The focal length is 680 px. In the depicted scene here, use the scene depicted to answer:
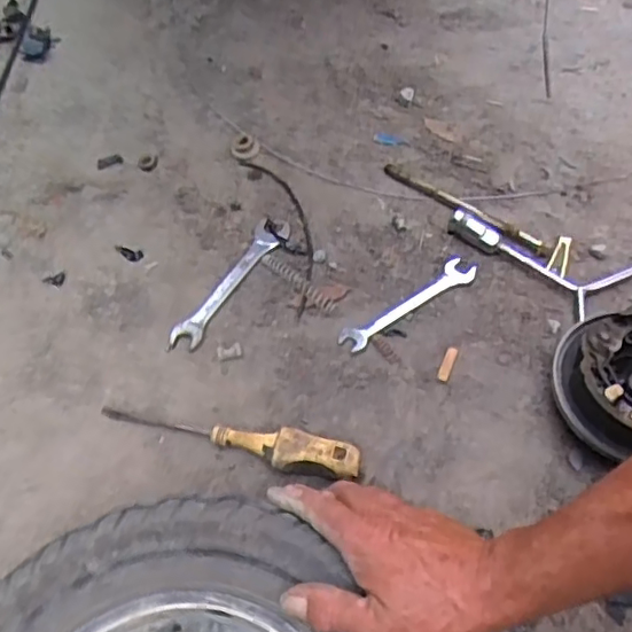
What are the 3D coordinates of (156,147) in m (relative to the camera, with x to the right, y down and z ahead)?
(-0.175, -0.185, 0.751)

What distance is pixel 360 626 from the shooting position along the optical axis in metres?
0.384

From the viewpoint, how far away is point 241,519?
44.5cm

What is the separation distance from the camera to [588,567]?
34.6cm

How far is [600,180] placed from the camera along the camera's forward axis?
0.681m

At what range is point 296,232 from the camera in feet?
2.197

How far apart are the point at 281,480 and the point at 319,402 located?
0.243ft

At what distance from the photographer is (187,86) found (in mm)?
796

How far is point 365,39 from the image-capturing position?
0.822 m

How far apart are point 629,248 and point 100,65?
62.8 cm

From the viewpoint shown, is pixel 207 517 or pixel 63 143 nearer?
pixel 207 517

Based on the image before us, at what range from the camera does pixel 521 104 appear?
747mm

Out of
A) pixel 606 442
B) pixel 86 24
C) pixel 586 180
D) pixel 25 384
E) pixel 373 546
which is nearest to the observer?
pixel 373 546

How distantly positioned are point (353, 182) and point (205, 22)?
1.118 feet

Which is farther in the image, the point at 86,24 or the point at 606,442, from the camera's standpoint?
the point at 86,24

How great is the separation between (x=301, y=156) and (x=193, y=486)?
14.33 inches

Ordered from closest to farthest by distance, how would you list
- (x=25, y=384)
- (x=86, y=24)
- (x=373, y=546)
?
(x=373, y=546)
(x=25, y=384)
(x=86, y=24)

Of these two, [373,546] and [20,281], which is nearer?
[373,546]

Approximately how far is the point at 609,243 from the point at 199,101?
18.41 inches

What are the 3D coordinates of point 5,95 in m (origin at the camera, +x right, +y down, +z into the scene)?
(-0.365, -0.259, 0.809)

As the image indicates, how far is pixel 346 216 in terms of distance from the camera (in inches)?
26.71

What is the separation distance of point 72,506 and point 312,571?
8.77 inches

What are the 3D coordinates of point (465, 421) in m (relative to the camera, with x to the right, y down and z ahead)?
(0.121, 0.086, 0.551)
